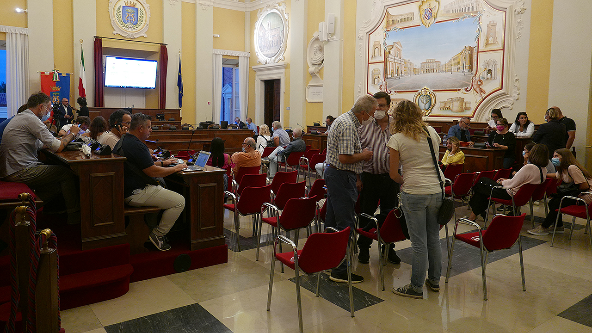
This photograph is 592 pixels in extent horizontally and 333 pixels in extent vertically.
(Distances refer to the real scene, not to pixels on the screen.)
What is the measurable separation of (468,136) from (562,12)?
278 centimetres

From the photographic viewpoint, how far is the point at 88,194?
10.6ft

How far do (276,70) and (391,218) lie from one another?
1166cm

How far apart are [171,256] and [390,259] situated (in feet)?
6.54

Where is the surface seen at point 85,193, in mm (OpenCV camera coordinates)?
(-1612, 207, 3221)

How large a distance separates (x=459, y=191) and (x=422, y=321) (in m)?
3.14

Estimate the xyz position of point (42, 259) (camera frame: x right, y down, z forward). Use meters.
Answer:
(-0.94, 0.35, 1.56)

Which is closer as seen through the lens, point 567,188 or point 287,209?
point 287,209

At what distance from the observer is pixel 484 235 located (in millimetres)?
3240

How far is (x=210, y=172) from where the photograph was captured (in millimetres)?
3754

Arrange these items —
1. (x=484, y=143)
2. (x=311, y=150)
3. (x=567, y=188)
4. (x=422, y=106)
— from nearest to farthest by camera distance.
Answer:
(x=567, y=188)
(x=484, y=143)
(x=311, y=150)
(x=422, y=106)

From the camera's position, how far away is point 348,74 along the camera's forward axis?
39.4 feet

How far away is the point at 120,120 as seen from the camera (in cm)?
461

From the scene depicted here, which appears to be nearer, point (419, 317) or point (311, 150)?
point (419, 317)

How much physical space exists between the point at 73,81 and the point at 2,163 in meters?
9.82

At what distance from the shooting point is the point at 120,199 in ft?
11.0

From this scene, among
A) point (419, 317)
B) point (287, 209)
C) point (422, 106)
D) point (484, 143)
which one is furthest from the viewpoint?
point (422, 106)

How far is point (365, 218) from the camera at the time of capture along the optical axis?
12.8ft

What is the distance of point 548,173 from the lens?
524cm

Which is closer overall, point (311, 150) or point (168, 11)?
point (311, 150)

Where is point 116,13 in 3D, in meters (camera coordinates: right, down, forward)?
(-5.43, -4.64, 12.74)

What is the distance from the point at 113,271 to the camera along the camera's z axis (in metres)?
3.21

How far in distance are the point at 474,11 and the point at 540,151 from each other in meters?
5.39
